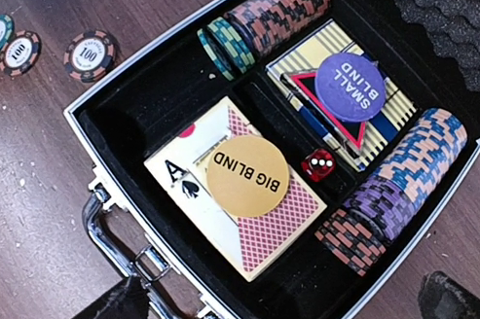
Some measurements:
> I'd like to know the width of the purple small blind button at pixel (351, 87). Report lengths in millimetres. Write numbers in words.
Forty-seven millimetres
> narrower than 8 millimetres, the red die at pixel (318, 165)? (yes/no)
No
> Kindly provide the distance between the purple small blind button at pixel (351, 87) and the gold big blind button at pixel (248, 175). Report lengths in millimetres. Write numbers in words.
Eighty-two millimetres
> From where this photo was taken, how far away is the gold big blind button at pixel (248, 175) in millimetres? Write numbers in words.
One hundred eighty-four millimetres
